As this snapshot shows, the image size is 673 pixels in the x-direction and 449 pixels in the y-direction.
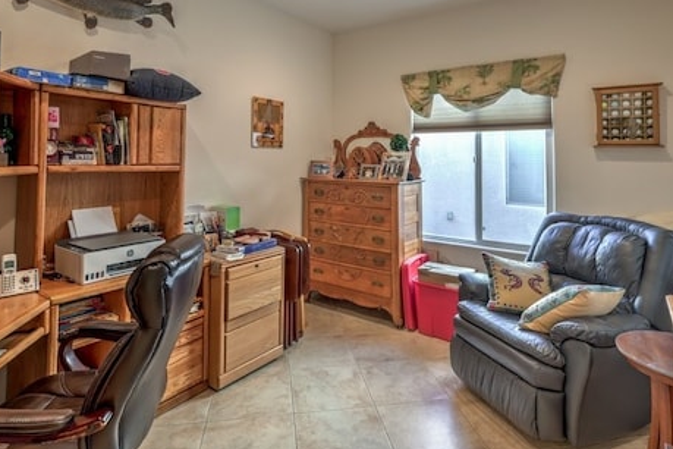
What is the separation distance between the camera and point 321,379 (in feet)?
8.85

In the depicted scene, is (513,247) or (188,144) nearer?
(188,144)

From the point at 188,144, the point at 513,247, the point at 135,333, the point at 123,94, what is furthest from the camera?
the point at 513,247

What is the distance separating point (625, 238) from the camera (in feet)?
7.53

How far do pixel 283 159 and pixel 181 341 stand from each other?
76.1 inches

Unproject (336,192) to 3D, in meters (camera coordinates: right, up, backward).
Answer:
(0.00, 0.31, -3.74)

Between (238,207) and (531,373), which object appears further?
(238,207)

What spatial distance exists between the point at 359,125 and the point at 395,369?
2438 millimetres

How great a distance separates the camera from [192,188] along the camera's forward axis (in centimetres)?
297

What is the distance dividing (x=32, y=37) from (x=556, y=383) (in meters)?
3.19

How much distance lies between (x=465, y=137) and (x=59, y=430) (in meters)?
3.52

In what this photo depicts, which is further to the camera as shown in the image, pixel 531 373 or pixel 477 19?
pixel 477 19

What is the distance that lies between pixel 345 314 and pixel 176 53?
103 inches

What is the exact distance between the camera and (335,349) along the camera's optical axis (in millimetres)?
3116

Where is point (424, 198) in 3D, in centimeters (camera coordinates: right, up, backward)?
(87, 27, -395)

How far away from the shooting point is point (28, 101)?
71.7 inches

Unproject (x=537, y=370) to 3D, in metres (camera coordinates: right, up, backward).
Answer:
(0.97, -0.70, -2.02)

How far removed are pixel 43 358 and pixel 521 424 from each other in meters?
2.30

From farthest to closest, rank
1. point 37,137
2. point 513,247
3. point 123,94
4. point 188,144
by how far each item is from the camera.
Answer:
point 513,247, point 188,144, point 123,94, point 37,137

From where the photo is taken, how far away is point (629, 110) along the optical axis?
2893mm

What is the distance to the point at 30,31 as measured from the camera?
2022mm

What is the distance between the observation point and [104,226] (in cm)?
235

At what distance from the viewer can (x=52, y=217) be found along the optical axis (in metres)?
2.18
